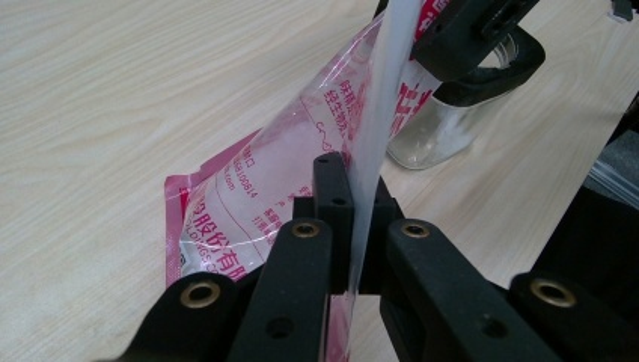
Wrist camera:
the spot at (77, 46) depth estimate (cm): 25.2
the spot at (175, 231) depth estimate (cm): 18.8
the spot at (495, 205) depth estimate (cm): 22.5
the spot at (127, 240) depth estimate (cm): 18.2
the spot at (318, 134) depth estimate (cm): 13.4
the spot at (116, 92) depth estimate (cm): 23.3
